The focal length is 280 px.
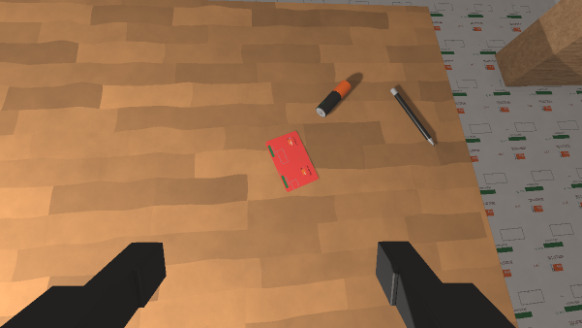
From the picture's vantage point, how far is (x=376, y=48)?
50.3cm

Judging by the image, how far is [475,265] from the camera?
40.7 centimetres

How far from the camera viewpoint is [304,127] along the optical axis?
443 mm

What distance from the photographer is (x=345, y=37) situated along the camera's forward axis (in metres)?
0.503

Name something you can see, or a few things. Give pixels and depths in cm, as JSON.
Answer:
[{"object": "card", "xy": [291, 161], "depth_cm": 42.4}, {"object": "battery", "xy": [333, 98], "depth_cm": 44.0}, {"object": "pen", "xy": [412, 115], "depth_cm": 46.0}]

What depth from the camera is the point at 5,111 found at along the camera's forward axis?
40.5 centimetres

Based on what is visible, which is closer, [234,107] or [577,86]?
[234,107]

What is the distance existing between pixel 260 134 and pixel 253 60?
0.136m

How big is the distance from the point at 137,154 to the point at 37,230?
0.151 metres

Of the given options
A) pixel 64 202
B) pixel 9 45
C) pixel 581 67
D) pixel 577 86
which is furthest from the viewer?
pixel 577 86

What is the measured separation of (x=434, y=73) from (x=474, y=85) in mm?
992

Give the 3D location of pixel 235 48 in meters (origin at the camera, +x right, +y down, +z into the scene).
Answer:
(-0.095, -0.200, 0.473)

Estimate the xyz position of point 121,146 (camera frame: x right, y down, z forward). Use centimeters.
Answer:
(-24.8, -2.7, 40.7)

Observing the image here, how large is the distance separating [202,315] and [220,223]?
0.115 meters

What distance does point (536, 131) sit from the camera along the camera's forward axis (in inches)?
48.36

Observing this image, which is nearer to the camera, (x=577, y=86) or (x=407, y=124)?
(x=407, y=124)

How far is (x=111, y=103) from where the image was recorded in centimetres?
42.4

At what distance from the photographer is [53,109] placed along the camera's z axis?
0.412 m
